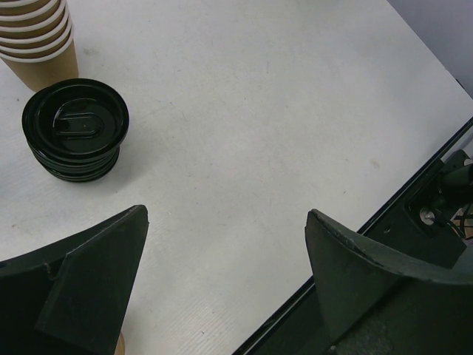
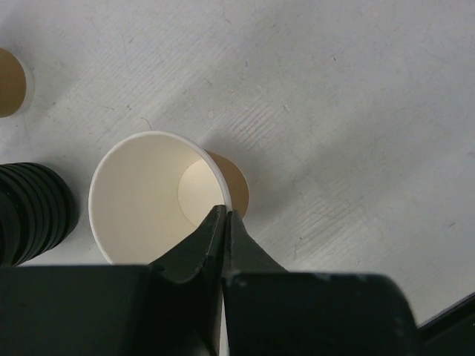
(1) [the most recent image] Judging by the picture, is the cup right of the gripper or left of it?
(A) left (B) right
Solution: (A)
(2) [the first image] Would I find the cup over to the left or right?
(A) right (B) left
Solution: (B)
